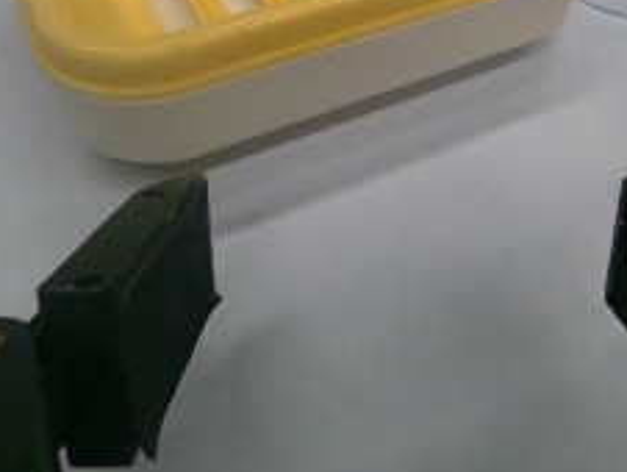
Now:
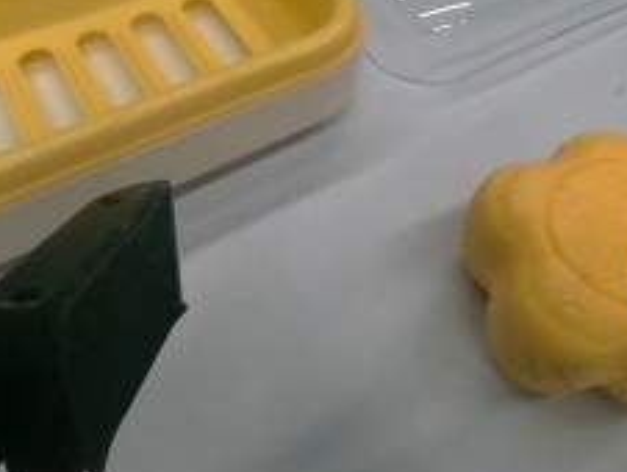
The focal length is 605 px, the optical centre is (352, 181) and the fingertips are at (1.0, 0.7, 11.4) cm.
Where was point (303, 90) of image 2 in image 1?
out of view
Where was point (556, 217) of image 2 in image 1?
out of view
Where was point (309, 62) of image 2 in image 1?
out of view
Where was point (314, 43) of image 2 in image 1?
out of view
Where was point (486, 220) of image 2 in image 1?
out of view
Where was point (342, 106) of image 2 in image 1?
[555, 27]
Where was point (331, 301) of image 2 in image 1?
[557, 235]
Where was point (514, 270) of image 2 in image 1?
out of view
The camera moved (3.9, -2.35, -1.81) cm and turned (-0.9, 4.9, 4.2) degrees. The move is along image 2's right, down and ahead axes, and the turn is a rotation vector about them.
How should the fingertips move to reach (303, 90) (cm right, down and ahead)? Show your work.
Same point in image 1: out of view, so can't triangulate
Estimated depth: about 15.6 cm
Right of the camera = (x - centre x) * depth / focal length = (303 - 352) * 15.6 / 605 = -1.3 cm
Down from the camera = (y - centre y) * depth / focal length = (90 - 181) * 15.6 / 605 = -2.3 cm
Offset = (right, down, depth) - fingertips = (-1.3, -2.3, 15.6) - (1.0, 0.7, 11.4) = (-2.3, -3.0, 4.2) cm
Is that point where the fingertips would close? no
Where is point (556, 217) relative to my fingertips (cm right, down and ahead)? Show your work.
Same point in image 1: out of view, so can't triangulate
Estimated depth: about 12.8 cm
Right of the camera = (x - centre x) * depth / focal length = (556 - 352) * 12.8 / 605 = 4.3 cm
Down from the camera = (y - centre y) * depth / focal length = (217 - 181) * 12.8 / 605 = 0.8 cm
Offset = (right, down, depth) - fingertips = (4.3, 0.8, 12.8) - (1.0, 0.7, 11.4) = (3.3, 0.1, 1.4) cm
Is that point where the fingertips would close? maybe
